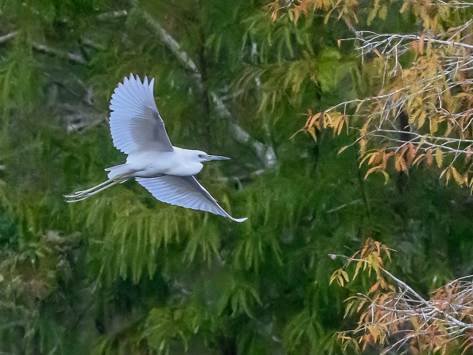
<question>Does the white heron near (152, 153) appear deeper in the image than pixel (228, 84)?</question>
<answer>no</answer>
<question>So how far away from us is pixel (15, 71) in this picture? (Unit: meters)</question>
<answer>3.827 meters</answer>
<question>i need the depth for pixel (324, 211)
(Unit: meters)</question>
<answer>3.755 meters</answer>
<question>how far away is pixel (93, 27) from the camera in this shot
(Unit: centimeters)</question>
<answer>385.8 centimeters</answer>
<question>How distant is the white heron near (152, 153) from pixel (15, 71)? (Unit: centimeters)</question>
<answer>103.7 centimeters</answer>
